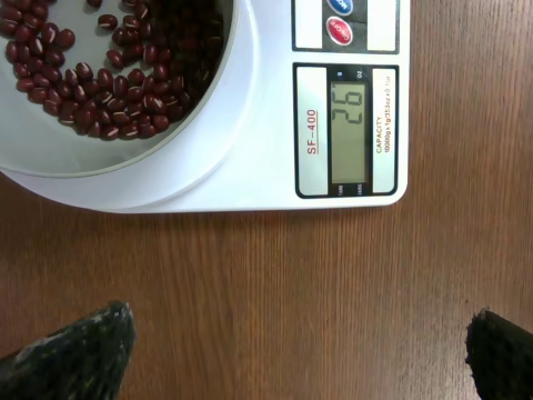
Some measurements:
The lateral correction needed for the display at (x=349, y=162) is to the right.
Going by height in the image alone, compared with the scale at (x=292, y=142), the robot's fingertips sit lower.
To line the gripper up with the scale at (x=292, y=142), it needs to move 0.7 centimetres to the left.
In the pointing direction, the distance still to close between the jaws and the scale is 10.9 centimetres.
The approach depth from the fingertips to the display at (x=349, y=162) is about 11.0 centimetres.
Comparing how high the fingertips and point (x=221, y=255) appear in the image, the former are lower.
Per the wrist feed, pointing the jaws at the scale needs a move up.
